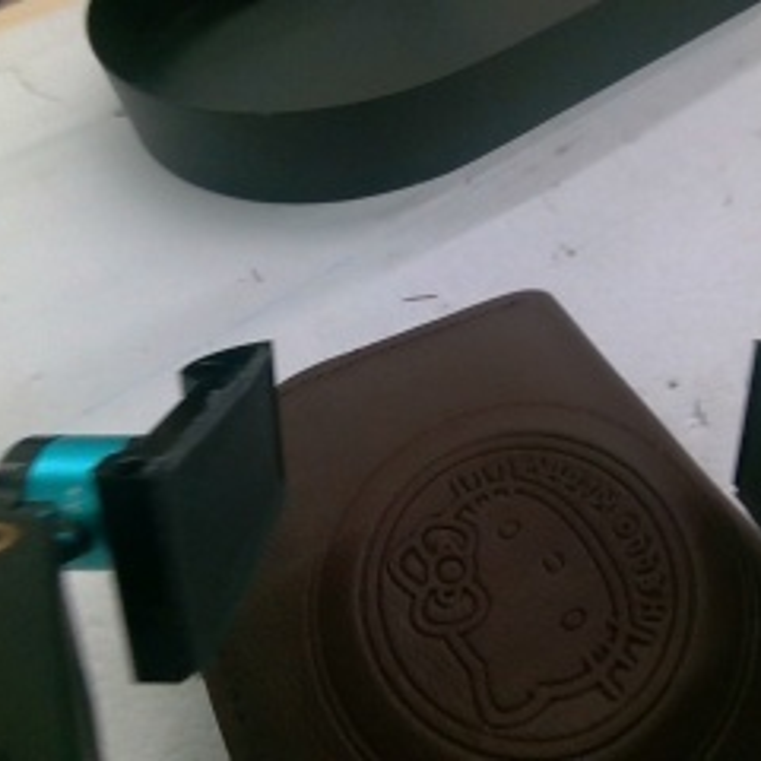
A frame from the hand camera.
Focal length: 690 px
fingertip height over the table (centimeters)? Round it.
3
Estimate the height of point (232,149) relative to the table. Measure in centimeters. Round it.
2
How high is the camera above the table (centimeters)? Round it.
13
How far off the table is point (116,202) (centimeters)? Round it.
0
